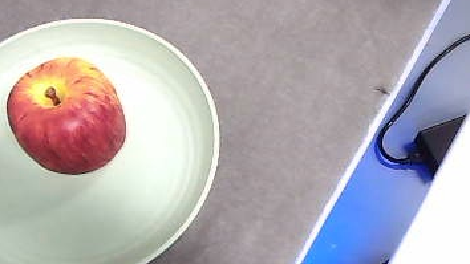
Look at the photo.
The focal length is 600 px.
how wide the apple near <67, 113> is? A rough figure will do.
7cm

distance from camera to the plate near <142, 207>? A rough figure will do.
41cm

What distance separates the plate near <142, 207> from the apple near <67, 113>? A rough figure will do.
8cm

